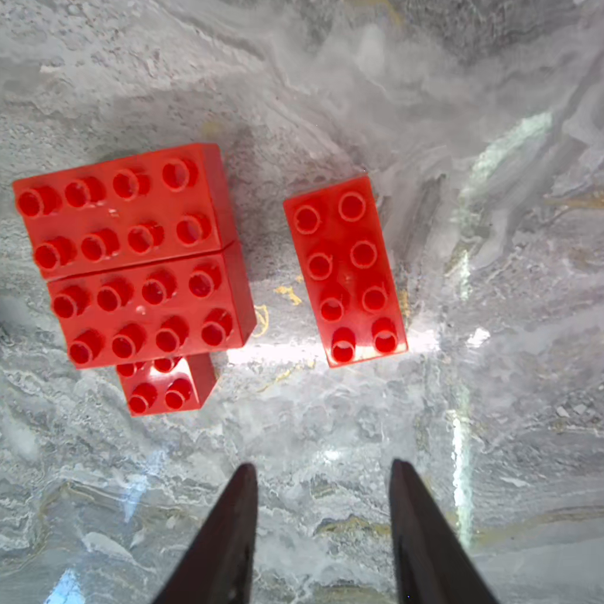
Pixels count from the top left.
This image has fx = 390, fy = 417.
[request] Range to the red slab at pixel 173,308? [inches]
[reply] 5.2
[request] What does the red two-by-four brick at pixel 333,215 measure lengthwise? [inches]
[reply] 2.5
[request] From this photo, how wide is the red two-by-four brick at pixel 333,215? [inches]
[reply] 1.2
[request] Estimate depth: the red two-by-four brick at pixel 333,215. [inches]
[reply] 5.5
